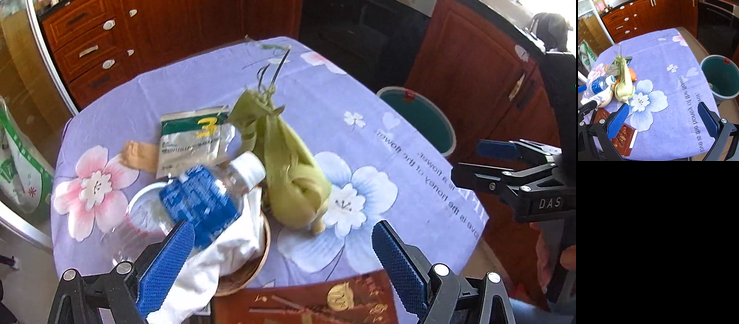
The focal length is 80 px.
3D distance between the point at x=692, y=66 and the teal-lined bin at x=722, y=76: 0.28 m
3D distance between the point at x=593, y=91 and the point at x=692, y=21: 1.21 m
3D distance between the point at x=683, y=27 and the point at x=599, y=40: 1.40 m
3D distance between the point at x=631, y=71 and the point at x=620, y=85: 0.08 m
the teal-lined bin at x=722, y=76 distance from viewpoint: 0.39 m
sensor-to-point at x=599, y=40 distance: 0.90 m
viewer distance to the point at x=683, y=27: 1.22 m
